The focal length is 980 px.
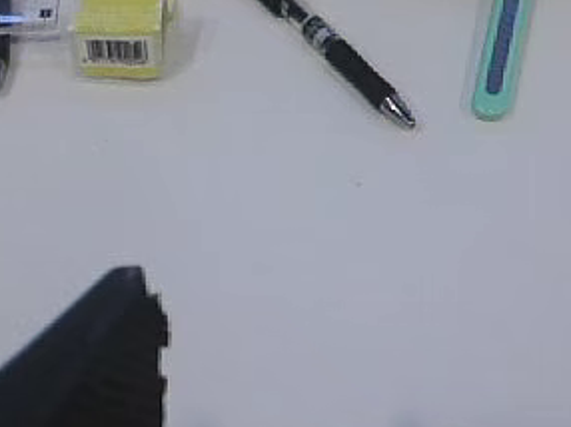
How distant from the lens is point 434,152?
0.402 m

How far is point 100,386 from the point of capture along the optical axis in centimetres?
10.0

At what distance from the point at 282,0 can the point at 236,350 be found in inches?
6.48

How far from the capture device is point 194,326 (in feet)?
1.218

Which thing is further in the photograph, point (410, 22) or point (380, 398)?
point (410, 22)

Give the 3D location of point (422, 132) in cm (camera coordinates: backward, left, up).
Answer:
(-40.8, -5.7, 3.3)

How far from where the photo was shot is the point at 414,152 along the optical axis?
402mm

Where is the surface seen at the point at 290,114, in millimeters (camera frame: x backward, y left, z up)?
(-418, -2, 42)

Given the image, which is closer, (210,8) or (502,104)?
(502,104)

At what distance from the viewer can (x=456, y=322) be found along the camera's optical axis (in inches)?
14.26

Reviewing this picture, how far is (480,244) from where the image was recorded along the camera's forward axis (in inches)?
14.87

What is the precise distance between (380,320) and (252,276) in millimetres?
52

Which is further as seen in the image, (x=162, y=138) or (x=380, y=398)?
(x=162, y=138)

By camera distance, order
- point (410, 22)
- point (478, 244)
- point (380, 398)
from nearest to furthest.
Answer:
point (380, 398) → point (478, 244) → point (410, 22)

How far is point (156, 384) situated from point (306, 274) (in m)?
0.259

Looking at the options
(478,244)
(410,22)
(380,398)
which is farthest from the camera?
(410,22)

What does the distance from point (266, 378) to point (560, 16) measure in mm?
211

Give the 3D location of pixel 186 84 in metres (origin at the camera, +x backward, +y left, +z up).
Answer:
(-0.432, 0.043, 0.056)

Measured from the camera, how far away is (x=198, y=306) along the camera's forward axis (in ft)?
1.232

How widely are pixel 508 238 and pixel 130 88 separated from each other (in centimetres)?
17.5

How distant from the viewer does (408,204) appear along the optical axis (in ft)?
1.279

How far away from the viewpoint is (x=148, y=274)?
1.260ft

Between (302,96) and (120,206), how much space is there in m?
0.089
